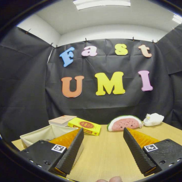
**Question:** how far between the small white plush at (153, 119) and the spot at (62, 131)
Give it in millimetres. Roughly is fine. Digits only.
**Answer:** 717

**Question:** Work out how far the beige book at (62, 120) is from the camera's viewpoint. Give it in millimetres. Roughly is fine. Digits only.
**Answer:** 698

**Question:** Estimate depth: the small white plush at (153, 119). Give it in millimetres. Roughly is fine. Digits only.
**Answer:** 512

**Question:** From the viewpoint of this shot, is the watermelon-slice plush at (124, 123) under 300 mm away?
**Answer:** No.

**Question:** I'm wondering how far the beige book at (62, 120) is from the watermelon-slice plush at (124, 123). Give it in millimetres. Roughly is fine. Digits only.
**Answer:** 559

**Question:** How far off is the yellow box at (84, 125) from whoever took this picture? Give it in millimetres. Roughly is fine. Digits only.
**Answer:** 619

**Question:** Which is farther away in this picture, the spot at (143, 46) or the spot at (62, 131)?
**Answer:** spot at (143, 46)

